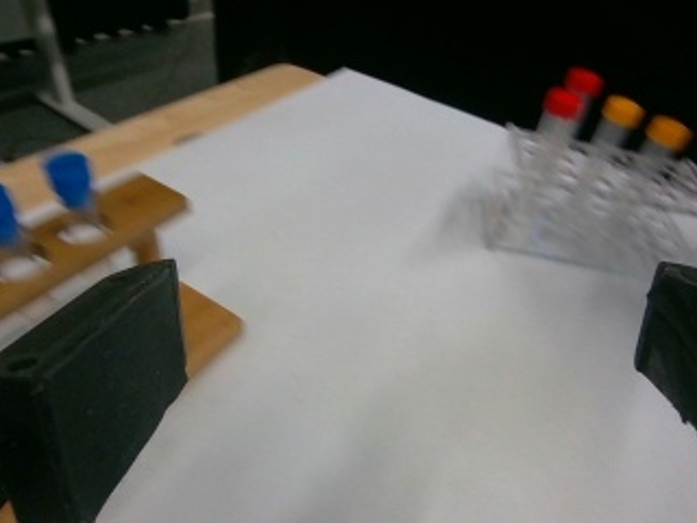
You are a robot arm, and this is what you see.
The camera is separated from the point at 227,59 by 1.47 metres.
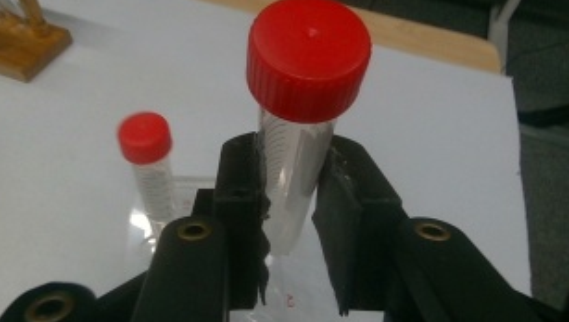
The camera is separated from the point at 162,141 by 0.15 metres.
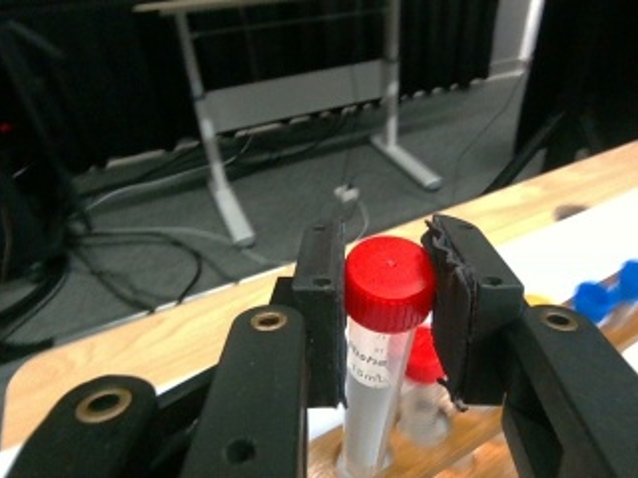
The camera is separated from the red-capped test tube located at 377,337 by 0.10 metres.
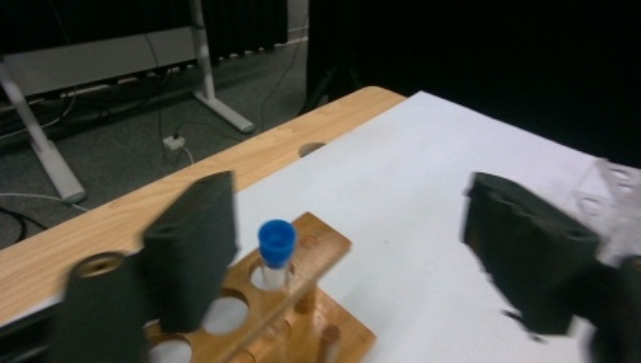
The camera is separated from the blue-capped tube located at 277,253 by 0.14 metres.
